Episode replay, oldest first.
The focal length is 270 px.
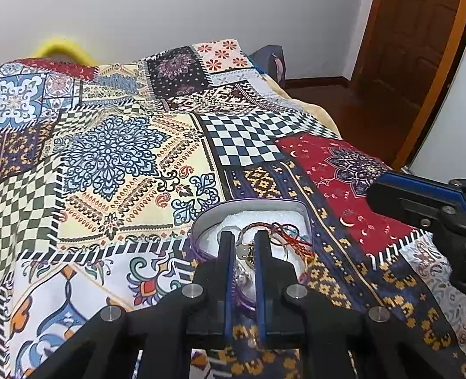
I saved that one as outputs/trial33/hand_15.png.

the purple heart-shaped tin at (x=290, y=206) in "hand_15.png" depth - 0.23 m.
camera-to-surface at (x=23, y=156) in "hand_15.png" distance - 0.32 m.
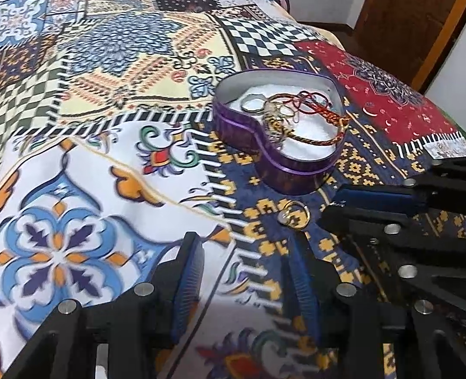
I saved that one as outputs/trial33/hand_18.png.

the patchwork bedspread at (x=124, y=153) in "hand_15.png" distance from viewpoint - 0.27 m.
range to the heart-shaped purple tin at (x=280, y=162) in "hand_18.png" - 0.15 m.
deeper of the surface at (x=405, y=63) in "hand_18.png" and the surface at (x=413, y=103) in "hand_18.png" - The surface at (x=405, y=63) in "hand_18.png".
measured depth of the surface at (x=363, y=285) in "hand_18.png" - 0.14 m.
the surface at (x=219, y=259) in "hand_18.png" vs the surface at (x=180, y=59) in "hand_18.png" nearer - The surface at (x=219, y=259) in "hand_18.png".
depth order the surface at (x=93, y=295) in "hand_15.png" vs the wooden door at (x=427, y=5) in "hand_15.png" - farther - The wooden door at (x=427, y=5) in "hand_15.png".
